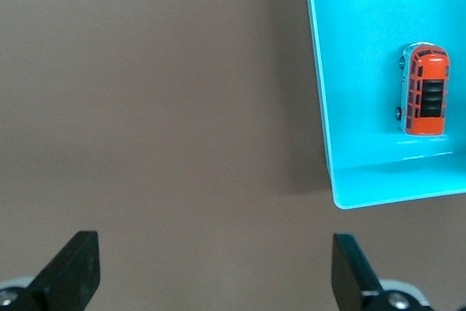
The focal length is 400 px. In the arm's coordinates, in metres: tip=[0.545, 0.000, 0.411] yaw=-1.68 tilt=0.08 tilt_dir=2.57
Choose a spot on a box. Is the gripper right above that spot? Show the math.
Box: at (356, 75)
Going straight down, the gripper lands at: (245, 85)
Gap right in the image: about 0.159 m
Gap up in the image: about 0.011 m
Image right, in the arm's axes = (cos(yaw), sin(yaw)) = (cos(-1.68), sin(-1.68)) = (-0.109, -0.994)
Image up, in the arm's axes = (-sin(yaw), cos(yaw)) = (0.994, -0.109)
Move = gap right * image right + gap up * image up = 0.159 * (-0.109, -0.994) + 0.011 * (0.994, -0.109) = (-0.006, -0.159) m
Target = tip + move = (0.545, 0.000) + (-0.006, -0.159) = (0.539, -0.159) m
Distance to move = sqrt((-0.006)^2 + (-0.159)^2) = 0.159 m
Lined up (within 0.02 m)? 0.159 >= 0.02, so no
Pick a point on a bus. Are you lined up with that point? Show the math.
Bus: at (425, 91)
Going straight down, the gripper lands at: (245, 85)
Gap right in the image: about 0.235 m
Gap up in the image: about -0.001 m
Image right, in the arm's axes = (cos(yaw), sin(yaw)) = (cos(-1.68), sin(-1.68)) = (-0.109, -0.994)
Image up, in the arm's axes = (-sin(yaw), cos(yaw)) = (0.994, -0.109)
Move = gap right * image right + gap up * image up = 0.235 * (-0.109, -0.994) + (-0.001) * (0.994, -0.109) = (-0.027, -0.233) m
Target = tip + move = (0.545, 0.000) + (-0.027, -0.233) = (0.518, -0.233) m
Distance to move = sqrt((-0.027)^2 + (-0.233)^2) = 0.235 m
Lined up (within 0.02 m)? 0.235 >= 0.02, so no
